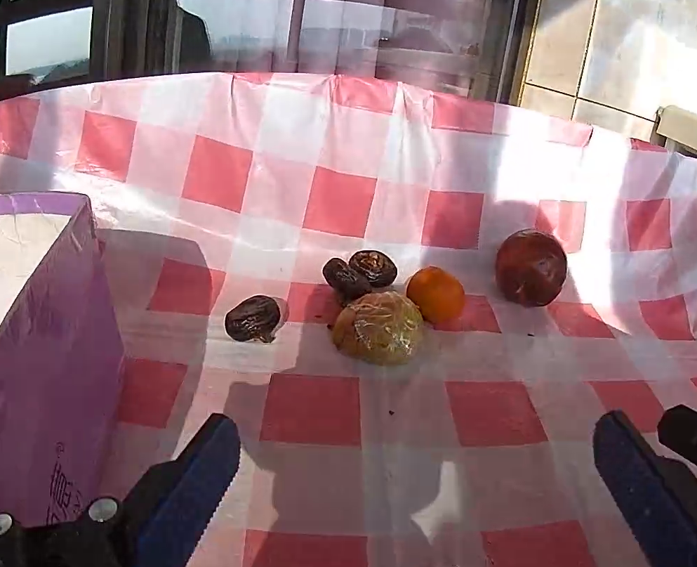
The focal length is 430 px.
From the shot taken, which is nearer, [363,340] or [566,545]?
[566,545]

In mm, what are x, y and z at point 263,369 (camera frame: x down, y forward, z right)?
(55, 273, -56)

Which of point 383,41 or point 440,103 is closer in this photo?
point 440,103

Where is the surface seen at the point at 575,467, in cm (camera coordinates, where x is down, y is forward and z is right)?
(10.8, 21.0, 12.9)

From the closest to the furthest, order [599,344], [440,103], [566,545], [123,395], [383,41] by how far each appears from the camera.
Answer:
[566,545]
[123,395]
[599,344]
[440,103]
[383,41]

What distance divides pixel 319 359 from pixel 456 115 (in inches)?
9.19

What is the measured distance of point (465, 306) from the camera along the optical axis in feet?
1.149

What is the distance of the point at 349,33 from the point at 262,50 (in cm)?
13.3

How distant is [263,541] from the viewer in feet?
0.565

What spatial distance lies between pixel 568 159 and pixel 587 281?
12.4 cm

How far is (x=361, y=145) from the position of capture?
0.349 m

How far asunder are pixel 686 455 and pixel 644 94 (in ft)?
2.014

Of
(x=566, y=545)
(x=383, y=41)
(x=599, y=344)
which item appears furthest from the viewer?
(x=383, y=41)

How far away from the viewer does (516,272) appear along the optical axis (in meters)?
0.338

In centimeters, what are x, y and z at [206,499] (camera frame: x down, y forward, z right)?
(4.9, 8.8, -3.5)

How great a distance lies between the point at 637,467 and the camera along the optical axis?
72 millimetres

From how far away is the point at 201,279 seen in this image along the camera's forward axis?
34.9cm

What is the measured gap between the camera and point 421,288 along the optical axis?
12.30 inches

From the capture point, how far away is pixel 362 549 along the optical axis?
0.563ft

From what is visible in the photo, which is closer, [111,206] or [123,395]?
[123,395]

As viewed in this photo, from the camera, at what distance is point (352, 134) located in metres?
0.344

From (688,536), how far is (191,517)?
0.099 meters

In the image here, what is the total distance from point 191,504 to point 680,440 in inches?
6.70
